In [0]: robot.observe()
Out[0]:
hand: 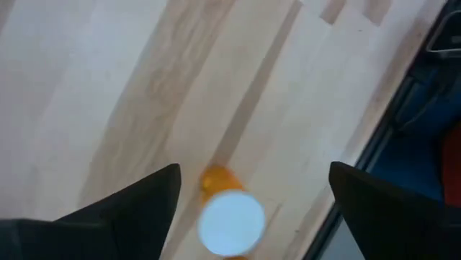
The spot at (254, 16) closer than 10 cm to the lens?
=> no
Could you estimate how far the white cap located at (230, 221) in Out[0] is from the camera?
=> 15.4 cm
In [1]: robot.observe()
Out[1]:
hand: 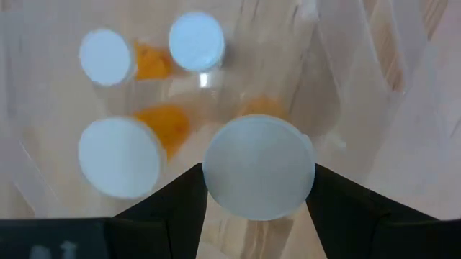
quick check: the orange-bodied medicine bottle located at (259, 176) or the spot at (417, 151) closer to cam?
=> the orange-bodied medicine bottle located at (259, 176)
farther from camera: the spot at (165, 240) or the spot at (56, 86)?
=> the spot at (56, 86)
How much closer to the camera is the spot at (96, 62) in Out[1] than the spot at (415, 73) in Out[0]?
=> 12.9 cm
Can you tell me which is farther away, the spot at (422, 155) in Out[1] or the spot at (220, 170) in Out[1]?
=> the spot at (422, 155) in Out[1]
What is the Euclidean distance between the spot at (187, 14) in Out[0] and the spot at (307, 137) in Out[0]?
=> 15.2 cm
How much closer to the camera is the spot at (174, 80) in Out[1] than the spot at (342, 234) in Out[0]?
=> 7.6 cm
